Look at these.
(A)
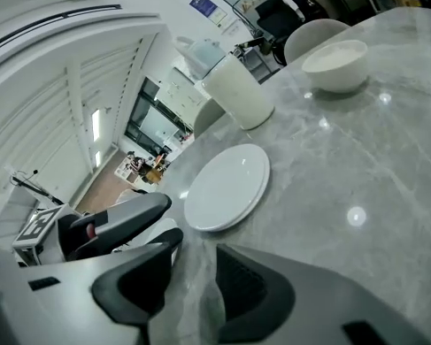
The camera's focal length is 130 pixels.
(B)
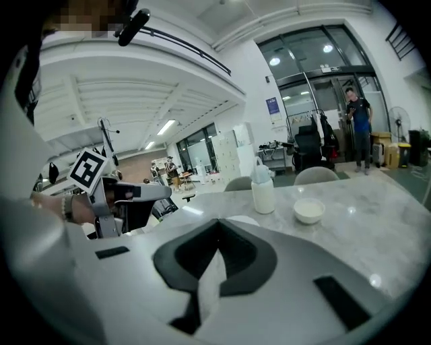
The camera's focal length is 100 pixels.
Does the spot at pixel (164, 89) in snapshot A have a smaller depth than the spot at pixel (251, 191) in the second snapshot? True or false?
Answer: False
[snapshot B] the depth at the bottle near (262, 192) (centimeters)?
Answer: Approx. 34.8 centimeters
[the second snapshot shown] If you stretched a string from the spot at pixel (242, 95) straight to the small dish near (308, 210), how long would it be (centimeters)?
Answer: Approx. 344.2 centimeters
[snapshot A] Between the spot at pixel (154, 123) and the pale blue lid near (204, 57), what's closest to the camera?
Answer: The pale blue lid near (204, 57)
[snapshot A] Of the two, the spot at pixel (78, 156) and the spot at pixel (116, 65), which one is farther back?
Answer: The spot at pixel (78, 156)
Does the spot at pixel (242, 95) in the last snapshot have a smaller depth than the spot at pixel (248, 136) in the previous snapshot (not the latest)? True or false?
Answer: False
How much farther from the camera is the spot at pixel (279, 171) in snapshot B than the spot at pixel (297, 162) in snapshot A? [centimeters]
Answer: 247.0 centimeters
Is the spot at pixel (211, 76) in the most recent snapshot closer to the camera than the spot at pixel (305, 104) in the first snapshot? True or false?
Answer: False
